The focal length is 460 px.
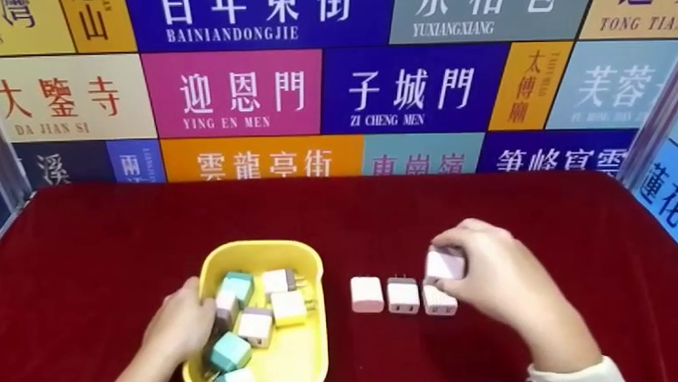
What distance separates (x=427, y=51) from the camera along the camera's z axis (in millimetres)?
784

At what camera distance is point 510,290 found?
1.461ft

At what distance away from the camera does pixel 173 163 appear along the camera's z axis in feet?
2.81

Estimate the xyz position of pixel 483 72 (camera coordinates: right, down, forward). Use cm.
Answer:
(24.0, -20.0, 81.5)

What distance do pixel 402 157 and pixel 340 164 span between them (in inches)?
4.67

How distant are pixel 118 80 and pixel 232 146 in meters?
0.23

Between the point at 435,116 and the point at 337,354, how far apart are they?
0.47 metres

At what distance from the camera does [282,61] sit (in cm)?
76.2

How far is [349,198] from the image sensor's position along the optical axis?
0.82m

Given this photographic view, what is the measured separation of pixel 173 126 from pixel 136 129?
6.9 centimetres

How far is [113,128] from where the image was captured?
79.8 centimetres

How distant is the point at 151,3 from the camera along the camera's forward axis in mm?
674

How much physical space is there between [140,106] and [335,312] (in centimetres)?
49.2

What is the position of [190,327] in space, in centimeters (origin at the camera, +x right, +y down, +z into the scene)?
(-16.7, 15.3, 49.8)

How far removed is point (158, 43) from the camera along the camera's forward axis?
716 mm

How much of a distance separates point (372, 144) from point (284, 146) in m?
0.17

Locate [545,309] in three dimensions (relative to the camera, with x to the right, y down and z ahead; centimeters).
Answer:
(18.0, 10.5, 43.1)

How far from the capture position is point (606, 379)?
15.80 inches

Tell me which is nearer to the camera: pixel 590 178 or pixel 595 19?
pixel 595 19
